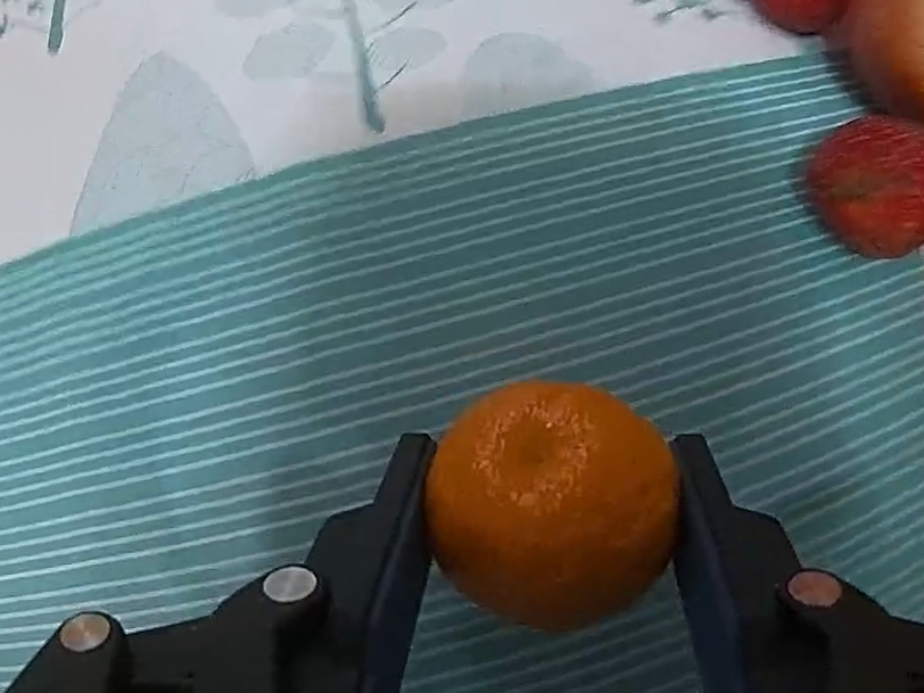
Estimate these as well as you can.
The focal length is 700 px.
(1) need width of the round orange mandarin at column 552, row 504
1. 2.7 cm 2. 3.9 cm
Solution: 2.
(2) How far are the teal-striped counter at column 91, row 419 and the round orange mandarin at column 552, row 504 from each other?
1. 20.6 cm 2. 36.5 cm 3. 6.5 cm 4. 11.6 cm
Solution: 4.
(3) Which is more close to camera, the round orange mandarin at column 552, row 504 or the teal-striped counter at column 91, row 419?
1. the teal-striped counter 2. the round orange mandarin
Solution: 2.
